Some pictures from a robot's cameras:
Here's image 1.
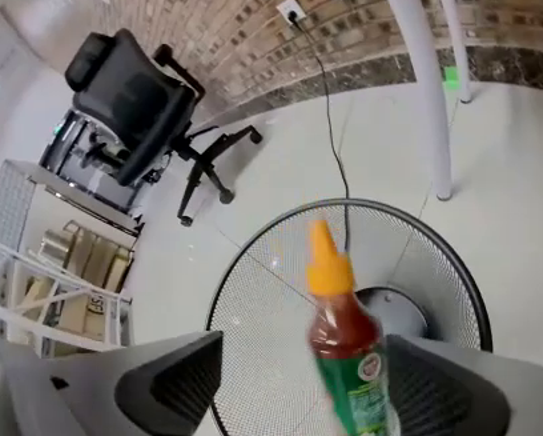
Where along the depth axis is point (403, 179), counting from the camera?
41.3 cm

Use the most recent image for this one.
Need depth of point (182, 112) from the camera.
74.7 cm

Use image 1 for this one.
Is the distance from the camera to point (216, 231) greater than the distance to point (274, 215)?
yes

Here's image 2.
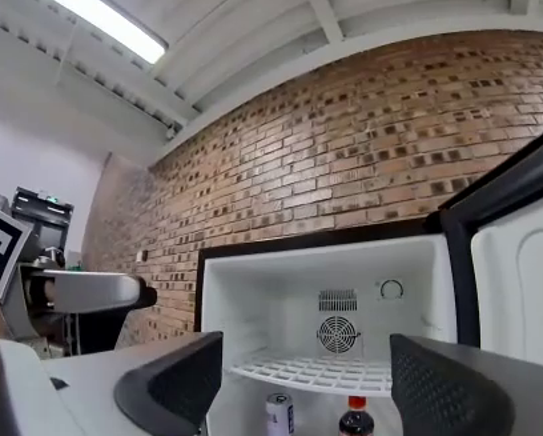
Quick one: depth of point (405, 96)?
74.2 cm

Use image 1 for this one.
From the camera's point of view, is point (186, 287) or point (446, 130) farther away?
point (186, 287)

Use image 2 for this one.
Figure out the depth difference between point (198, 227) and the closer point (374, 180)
57.1 cm

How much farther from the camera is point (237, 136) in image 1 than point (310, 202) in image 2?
20.7 cm

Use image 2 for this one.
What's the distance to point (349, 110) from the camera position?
89.8 cm

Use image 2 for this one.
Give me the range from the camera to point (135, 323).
155.1 cm

